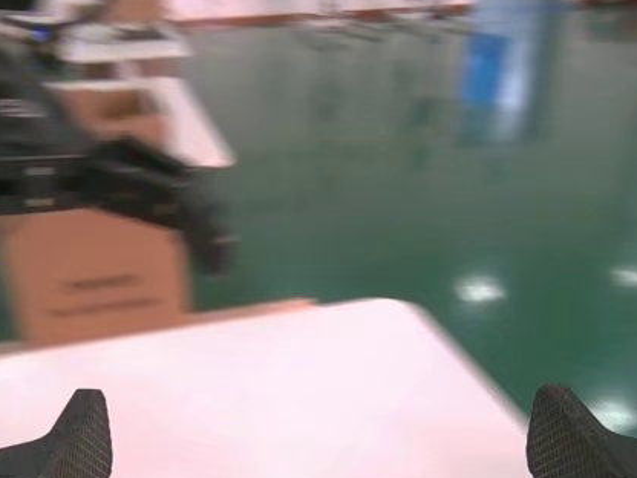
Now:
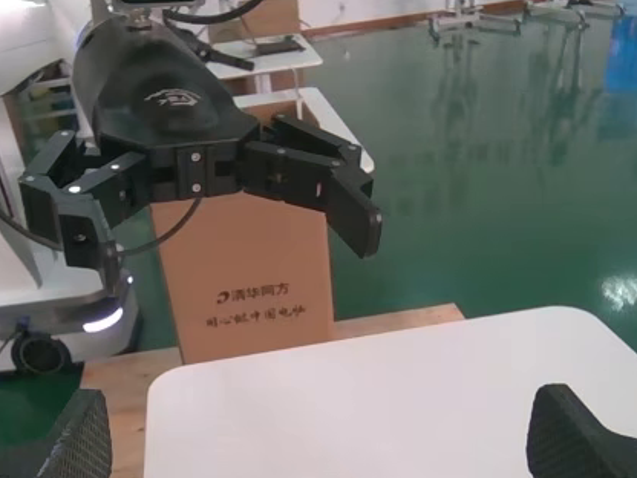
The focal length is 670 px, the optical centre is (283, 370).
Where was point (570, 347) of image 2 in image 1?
[402, 338]
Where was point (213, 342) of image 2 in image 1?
[61, 331]
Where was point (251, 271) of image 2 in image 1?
[102, 261]
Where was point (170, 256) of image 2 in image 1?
[13, 249]
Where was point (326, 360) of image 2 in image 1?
[158, 350]
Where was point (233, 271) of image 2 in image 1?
[83, 260]
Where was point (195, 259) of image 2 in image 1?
[40, 246]
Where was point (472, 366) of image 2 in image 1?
[304, 356]
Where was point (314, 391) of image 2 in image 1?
[142, 381]
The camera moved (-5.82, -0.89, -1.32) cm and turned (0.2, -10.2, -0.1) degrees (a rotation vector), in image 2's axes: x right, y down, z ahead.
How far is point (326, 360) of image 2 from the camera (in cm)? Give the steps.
Match in image 1: (158, 350)
Lens distortion: small
Corrected for the turn = (158, 350) rotated by (-0.2, 10.2, 0.1) degrees = (279, 353)
Disparity in x = 279 - 326 = -47 px
Pixels from centre = 279 - 283 = -4 px
Depth = (focal length * move right - pixels from centre * move ahead) / disparity = (670 * (-5.82) - (-4) * (-1.32)) / (-47) = (-3899.4 - 5.28) / (-47) = -3904.68 / (-47) = 83.1 cm
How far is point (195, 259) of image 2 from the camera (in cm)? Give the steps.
Match in image 1: (40, 246)
Lens distortion: small
Corrected for the turn = (40, 246) rotated by (-0.2, 10.2, 0.1) degrees = (168, 254)
Disparity in x = 168 - 195 = -27 px
Pixels from centre = 168 - 283 = -115 px
Depth = (focal length * move right - pixels from centre * move ahead) / disparity = (670 * (-5.82) - (-115) * (-1.32)) / (-27) = (-3899.4 - 151.8) / (-27) = -4051.2 / (-27) = 150.0 cm
